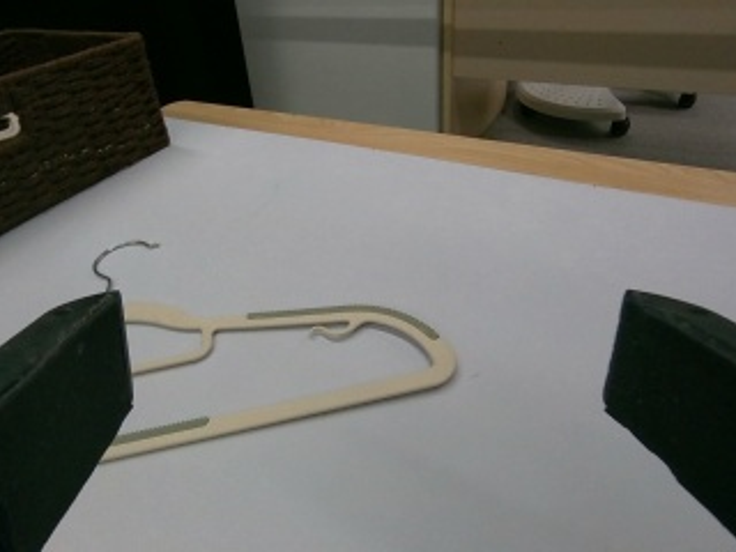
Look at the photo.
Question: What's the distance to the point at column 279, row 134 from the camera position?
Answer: 0.55 m.

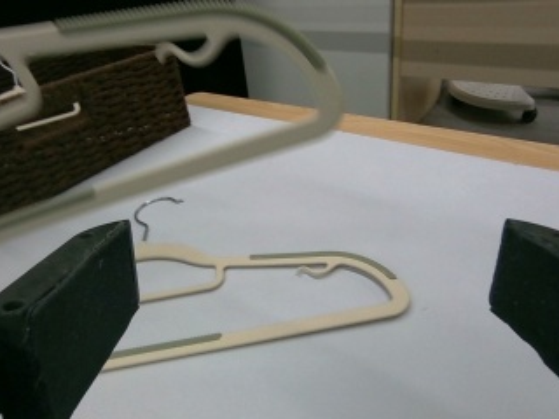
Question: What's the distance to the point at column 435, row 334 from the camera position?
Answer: 0.24 m.

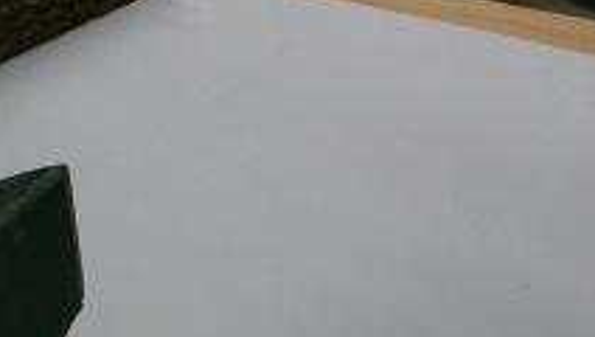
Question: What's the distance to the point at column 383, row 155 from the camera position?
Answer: 0.35 m.

